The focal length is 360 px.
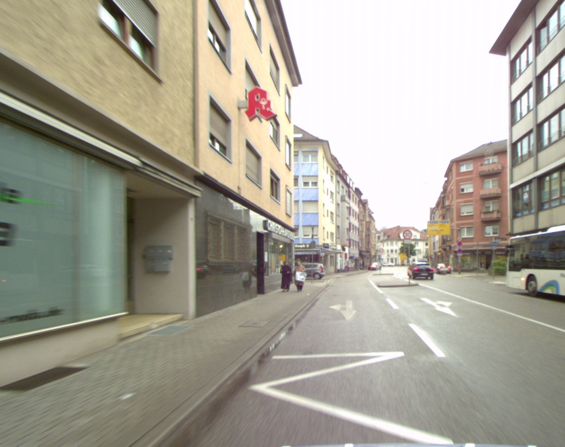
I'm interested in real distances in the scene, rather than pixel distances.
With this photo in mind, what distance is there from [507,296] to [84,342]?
50.4 ft

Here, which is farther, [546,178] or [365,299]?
[546,178]

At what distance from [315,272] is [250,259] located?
19791mm

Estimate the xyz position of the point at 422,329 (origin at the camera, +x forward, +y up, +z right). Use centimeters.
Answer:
(784, -250, 333)

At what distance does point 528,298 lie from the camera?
13.8 m

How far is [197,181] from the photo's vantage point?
33.4 feet

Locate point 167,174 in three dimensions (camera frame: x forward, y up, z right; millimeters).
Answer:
(8799, 1041, -2439)

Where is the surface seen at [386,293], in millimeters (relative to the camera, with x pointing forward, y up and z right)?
(16895, -3459, 5179)

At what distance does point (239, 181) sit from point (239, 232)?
6.04 feet

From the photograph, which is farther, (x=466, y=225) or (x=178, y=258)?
(x=466, y=225)

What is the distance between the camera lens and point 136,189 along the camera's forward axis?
8.10 m

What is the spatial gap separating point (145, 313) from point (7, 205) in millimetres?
5198

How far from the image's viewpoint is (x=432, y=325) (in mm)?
8251

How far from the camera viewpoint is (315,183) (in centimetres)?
4089

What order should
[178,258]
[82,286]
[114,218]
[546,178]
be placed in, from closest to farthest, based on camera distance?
[82,286] → [114,218] → [178,258] → [546,178]

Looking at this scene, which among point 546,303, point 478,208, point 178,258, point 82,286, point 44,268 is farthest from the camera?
point 478,208

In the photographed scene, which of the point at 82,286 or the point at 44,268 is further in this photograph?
the point at 82,286

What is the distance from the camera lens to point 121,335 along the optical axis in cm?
761

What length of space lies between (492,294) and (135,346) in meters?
15.1

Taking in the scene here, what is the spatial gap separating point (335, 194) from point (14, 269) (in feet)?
154

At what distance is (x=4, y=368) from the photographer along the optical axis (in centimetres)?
481

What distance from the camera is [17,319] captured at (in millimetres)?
4944

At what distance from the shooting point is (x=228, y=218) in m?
12.5
